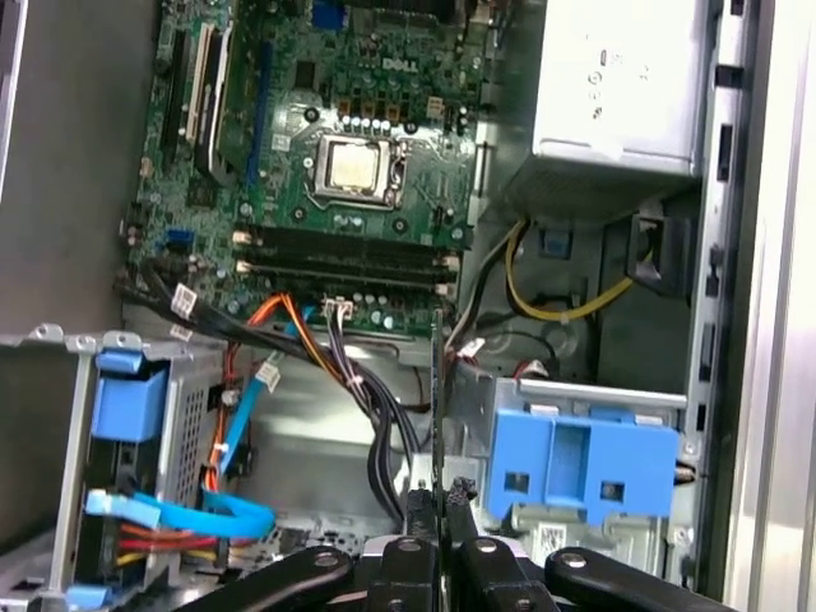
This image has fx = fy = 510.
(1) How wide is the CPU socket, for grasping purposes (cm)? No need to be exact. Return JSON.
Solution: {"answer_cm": 6}
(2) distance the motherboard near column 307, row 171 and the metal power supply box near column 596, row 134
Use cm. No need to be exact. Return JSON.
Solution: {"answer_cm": 21}
